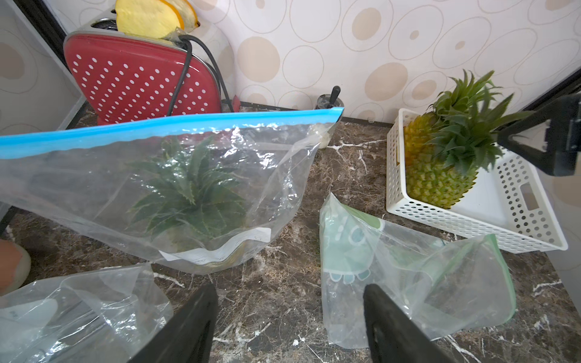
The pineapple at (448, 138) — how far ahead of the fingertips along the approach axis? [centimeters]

32.1 cm.

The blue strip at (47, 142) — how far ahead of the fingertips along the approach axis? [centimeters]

4.4 cm.

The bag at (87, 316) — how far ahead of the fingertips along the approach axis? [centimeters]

7.3 cm.

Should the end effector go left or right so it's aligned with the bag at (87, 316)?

Left.

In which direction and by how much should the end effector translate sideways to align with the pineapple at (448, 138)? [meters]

Right 0.310 m.

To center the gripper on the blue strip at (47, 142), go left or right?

Left.

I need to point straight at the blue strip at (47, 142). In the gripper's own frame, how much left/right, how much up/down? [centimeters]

Left 12.9 cm, then up 5.6 cm.

